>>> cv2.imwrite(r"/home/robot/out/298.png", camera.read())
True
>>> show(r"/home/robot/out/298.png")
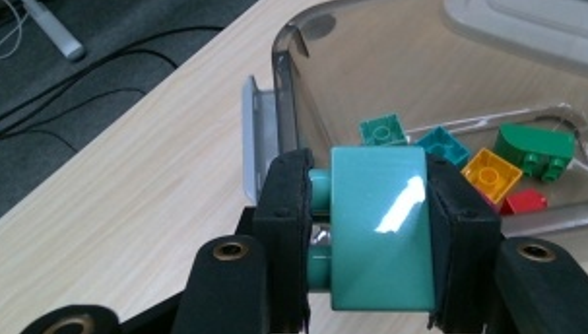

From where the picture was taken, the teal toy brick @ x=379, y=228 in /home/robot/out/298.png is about 88 mm away.
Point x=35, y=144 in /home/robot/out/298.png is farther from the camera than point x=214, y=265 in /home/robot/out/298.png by 1334 mm.
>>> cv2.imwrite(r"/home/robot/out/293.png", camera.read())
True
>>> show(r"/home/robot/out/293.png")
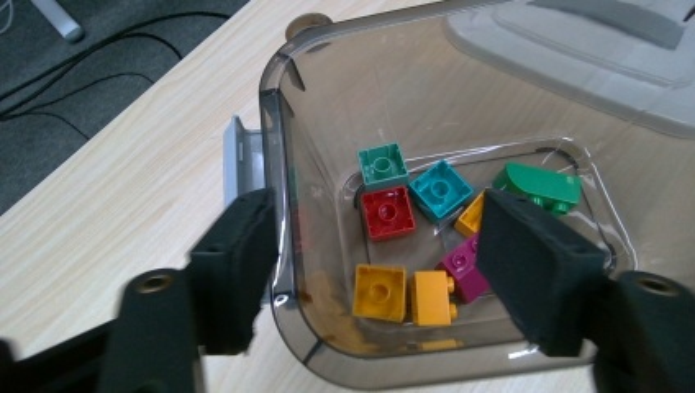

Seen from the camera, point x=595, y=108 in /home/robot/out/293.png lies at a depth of 288 mm.
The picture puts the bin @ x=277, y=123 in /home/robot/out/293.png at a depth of 164 mm.
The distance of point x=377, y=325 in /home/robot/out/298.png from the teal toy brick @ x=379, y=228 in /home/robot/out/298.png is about 213 mm.
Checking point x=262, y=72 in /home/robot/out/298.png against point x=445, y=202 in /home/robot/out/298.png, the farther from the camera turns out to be point x=262, y=72 in /home/robot/out/298.png.
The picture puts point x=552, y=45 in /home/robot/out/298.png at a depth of 281 mm.
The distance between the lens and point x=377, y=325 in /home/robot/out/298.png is 276 mm.
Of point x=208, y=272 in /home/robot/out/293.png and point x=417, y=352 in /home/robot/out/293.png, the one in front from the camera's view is point x=208, y=272 in /home/robot/out/293.png.
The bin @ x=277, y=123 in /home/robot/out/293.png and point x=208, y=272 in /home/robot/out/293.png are 105 mm apart.
